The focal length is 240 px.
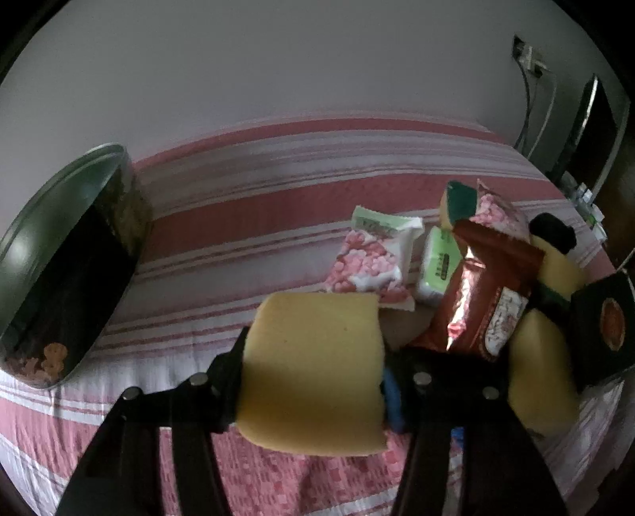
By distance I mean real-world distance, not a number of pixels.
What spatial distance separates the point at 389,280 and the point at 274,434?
103 millimetres

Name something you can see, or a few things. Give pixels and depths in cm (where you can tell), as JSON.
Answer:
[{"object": "yellow sponge", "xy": [314, 373], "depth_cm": 8.7}, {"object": "green tissue pack", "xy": [439, 264], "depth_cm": 13.5}, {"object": "round metal tin", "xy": [68, 254]}, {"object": "pink-and-white snack packet", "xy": [373, 258], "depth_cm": 14.6}, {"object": "shiny red foil bag", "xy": [488, 286], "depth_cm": 9.3}, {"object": "striped pink tablecloth", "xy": [246, 206], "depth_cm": 22.4}]

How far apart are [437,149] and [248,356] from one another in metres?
0.393

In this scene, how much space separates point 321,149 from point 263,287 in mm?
222

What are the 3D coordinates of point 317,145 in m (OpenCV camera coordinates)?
(0.003, -0.167, 0.304)

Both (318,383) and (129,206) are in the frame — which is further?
(129,206)

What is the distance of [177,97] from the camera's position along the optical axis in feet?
0.868

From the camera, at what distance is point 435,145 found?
332 mm

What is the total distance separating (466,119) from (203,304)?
70.4cm

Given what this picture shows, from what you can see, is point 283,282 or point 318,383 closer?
point 318,383

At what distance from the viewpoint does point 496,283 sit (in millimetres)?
92

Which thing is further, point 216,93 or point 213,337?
point 216,93

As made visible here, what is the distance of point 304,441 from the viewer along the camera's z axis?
0.070 meters

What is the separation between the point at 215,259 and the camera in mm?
176

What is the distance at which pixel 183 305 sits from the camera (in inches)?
5.83

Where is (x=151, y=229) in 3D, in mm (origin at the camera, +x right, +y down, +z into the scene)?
(-157, -36, 194)

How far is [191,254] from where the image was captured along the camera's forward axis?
0.582ft

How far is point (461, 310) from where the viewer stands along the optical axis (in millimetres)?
100
